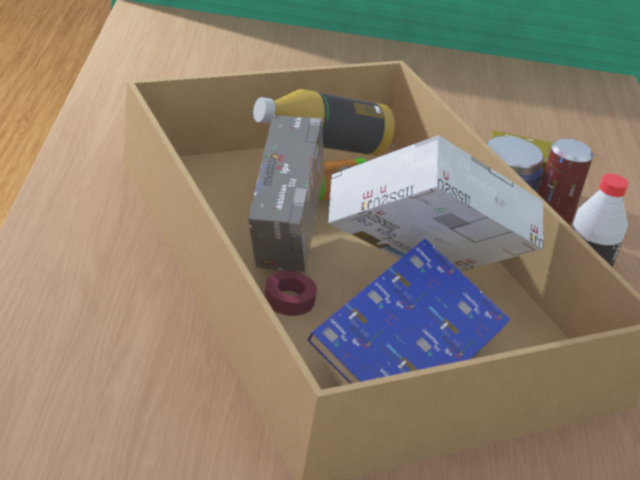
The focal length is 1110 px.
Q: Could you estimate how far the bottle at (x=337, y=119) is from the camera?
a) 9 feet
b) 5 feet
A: b
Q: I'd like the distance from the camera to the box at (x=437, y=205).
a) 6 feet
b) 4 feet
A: b
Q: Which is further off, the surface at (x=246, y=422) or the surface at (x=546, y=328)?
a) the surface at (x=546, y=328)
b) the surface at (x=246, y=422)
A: a
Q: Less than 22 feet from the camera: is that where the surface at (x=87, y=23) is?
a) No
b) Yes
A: b
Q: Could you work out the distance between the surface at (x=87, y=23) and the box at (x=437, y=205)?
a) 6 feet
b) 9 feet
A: b
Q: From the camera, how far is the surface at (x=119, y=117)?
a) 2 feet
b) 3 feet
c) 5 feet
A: c
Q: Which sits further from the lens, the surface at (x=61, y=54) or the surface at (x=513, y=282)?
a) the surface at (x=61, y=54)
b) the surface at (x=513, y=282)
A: a
